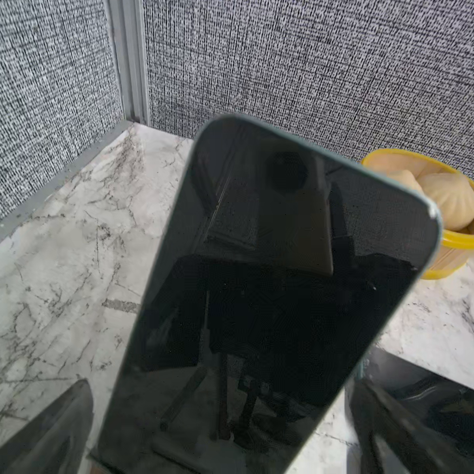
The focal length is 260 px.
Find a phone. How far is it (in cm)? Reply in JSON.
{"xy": [239, 412], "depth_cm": 7.5}
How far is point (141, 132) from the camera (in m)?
0.427
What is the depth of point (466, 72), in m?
0.348
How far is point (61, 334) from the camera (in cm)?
21.9
